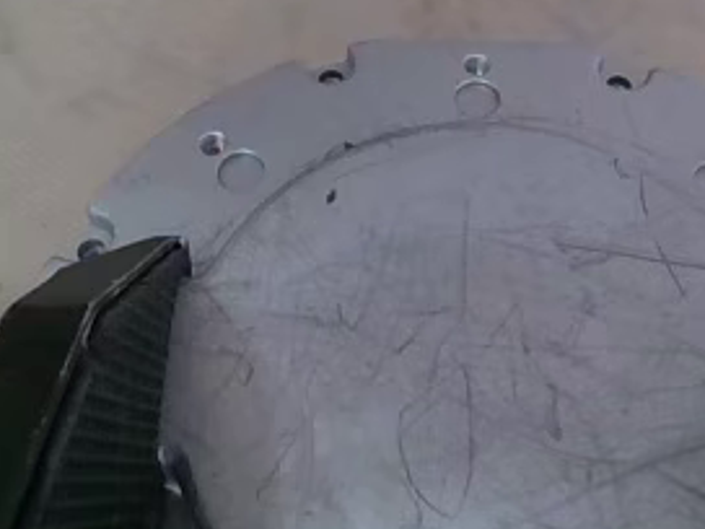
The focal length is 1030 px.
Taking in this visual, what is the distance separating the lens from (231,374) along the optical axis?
0.317 feet

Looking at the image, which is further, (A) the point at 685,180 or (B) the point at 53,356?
(A) the point at 685,180

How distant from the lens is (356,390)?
0.094 metres

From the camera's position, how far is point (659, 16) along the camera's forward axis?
147mm

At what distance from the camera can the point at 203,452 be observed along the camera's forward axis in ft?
0.304

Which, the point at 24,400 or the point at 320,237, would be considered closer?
the point at 24,400

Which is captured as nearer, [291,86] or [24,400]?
[24,400]

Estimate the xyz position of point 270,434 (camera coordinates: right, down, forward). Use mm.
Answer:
(-7, 15, 93)

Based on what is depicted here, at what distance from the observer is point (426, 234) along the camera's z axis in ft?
0.336

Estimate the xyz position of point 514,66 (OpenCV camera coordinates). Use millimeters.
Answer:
(19, -23, 115)

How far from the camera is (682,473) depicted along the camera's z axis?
0.089 metres

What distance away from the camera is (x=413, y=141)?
0.109 meters

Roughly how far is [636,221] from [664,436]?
0.074 feet

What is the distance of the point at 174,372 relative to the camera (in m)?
0.098

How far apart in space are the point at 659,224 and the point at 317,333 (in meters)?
0.036

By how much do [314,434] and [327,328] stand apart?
0.011 meters

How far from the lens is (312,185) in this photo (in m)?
0.107

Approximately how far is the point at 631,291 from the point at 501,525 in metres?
0.026

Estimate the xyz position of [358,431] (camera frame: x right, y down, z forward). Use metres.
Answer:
(0.001, 0.015, 0.092)

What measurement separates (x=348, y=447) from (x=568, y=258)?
0.029m
